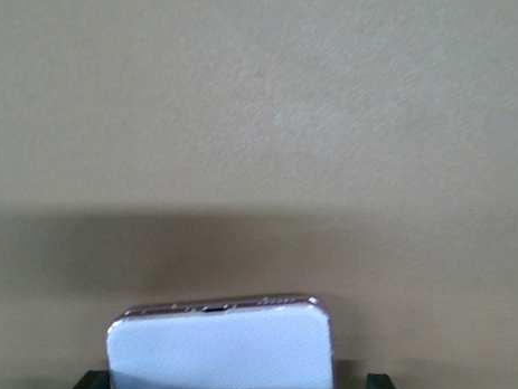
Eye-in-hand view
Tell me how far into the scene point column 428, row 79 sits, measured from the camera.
Approximately 15.0 cm
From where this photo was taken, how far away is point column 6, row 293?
Approximately 15.2 cm
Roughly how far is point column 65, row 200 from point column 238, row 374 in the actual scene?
Approximately 8.3 cm
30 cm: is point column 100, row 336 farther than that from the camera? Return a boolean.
False
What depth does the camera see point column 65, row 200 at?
Approximately 15.0 cm
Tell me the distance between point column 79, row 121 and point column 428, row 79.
Approximately 12.0 cm
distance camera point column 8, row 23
Approximately 14.6 cm
